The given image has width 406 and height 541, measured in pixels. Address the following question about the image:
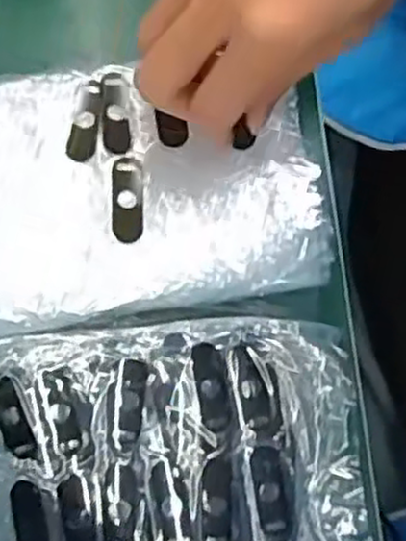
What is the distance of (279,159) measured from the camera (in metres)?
0.358

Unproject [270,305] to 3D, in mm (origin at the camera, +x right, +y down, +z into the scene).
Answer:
(31, 16, 350)

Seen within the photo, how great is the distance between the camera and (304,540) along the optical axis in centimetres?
34.6

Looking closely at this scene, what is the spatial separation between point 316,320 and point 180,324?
0.064 meters

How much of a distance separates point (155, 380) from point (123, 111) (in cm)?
12.8

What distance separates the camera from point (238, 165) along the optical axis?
352 millimetres

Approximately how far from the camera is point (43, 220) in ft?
1.090

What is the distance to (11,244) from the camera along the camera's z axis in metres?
0.329

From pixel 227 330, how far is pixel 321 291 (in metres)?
0.048

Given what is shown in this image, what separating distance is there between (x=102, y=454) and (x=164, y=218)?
0.112 meters

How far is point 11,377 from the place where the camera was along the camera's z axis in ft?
1.070

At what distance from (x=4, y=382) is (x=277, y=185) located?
0.517 ft

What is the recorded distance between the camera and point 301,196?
0.354 meters

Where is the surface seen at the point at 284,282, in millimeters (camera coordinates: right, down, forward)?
(37, 5, 346)

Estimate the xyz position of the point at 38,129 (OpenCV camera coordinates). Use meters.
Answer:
(-0.078, -0.067, 0.341)

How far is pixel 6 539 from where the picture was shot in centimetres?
32.4

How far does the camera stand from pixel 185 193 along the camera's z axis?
343 millimetres

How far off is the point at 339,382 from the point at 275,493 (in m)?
0.059
